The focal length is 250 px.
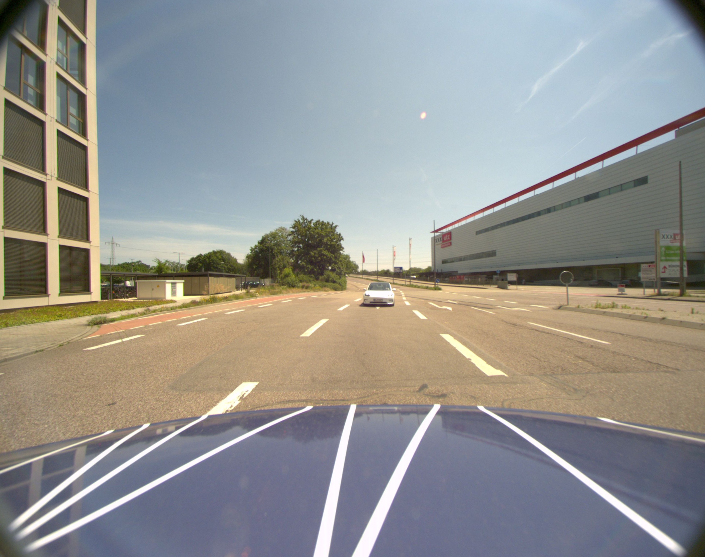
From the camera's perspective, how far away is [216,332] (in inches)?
331

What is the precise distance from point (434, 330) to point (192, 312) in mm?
13063

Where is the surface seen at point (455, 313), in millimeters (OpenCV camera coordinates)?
(5505, 1756, 13458)

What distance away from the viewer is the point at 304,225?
51579mm

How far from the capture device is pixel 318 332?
309 inches

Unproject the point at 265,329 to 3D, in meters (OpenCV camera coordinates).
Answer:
(-3.09, 1.67, 8.60)

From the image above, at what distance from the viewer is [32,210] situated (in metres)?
13.7

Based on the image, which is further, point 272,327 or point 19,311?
point 19,311

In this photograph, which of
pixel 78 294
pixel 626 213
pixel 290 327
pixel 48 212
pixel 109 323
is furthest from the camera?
pixel 626 213

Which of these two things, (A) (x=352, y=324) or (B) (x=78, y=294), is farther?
(B) (x=78, y=294)

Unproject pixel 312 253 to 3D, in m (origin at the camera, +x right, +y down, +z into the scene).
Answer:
(-7.54, -5.17, 45.38)

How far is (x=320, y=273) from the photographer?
47106 millimetres

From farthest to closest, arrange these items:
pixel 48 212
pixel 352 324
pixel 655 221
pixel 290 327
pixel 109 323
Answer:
1. pixel 655 221
2. pixel 48 212
3. pixel 109 323
4. pixel 352 324
5. pixel 290 327

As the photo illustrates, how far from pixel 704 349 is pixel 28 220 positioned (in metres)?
27.9

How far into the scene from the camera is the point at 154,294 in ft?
74.9

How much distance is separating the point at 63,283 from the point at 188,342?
16100mm

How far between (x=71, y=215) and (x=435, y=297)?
30.7m

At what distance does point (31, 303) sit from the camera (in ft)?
44.2

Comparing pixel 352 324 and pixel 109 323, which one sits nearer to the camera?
pixel 352 324

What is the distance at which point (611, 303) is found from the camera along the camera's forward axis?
66.3 ft

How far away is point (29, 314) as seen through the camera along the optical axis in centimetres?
1249

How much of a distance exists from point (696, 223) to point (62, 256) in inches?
3280

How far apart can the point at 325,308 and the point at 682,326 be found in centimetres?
1396
